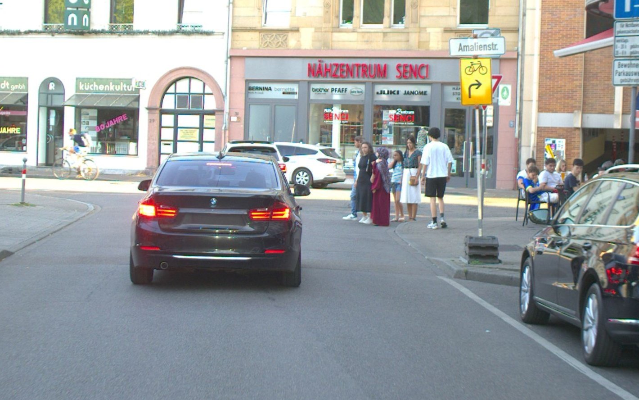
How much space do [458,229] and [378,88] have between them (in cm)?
2589

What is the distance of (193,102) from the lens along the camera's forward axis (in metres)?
56.4

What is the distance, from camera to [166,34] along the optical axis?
185 feet

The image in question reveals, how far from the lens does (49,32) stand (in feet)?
191

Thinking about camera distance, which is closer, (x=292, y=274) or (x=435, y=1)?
(x=292, y=274)

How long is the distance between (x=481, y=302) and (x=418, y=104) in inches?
1640

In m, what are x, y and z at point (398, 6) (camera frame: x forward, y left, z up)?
(59.29, -3.04, 7.37)

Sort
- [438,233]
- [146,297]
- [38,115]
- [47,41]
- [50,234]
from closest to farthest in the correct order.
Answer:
1. [146,297]
2. [50,234]
3. [438,233]
4. [47,41]
5. [38,115]

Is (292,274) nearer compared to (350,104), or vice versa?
(292,274)

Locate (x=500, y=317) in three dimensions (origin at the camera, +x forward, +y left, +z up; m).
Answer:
(14.60, -1.70, -1.10)

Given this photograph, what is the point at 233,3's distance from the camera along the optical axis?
182 ft

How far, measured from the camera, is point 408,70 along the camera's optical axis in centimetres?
5316

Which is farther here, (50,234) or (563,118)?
(563,118)

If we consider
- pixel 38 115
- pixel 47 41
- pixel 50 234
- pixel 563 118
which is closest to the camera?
pixel 50 234

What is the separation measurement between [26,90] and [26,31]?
2227 mm

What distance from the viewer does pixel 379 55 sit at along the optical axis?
2106 inches

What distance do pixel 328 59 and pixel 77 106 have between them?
10.2 m

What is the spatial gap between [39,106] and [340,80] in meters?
15.2

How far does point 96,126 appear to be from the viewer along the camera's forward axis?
190 feet

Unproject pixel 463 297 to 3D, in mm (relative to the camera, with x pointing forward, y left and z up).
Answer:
(16554, -1539, -1034)

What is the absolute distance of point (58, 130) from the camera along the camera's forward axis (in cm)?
5871

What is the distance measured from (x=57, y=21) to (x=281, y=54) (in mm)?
9460

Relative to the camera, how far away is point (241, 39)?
182 ft
